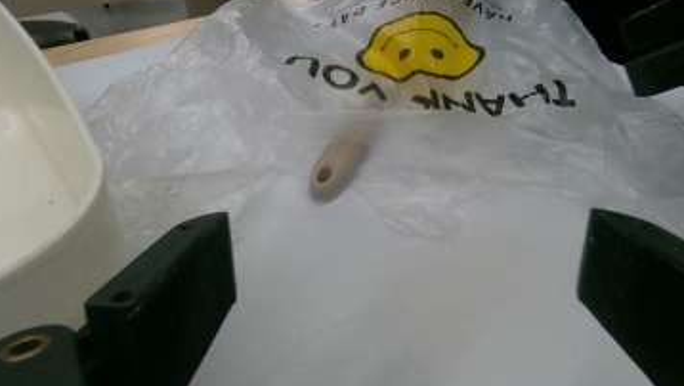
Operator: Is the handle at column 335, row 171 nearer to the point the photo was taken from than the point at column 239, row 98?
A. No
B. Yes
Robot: B. Yes
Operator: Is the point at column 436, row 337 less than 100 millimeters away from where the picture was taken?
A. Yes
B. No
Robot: B. No
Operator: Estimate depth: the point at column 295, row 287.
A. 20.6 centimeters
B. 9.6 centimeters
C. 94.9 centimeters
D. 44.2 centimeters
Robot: A. 20.6 centimeters
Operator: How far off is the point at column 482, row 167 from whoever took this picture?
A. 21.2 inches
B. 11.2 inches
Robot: B. 11.2 inches
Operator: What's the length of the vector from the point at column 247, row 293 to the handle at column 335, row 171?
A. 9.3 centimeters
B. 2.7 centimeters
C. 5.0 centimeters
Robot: A. 9.3 centimeters
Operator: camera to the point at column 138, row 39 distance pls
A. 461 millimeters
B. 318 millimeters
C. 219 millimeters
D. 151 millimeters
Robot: A. 461 millimeters
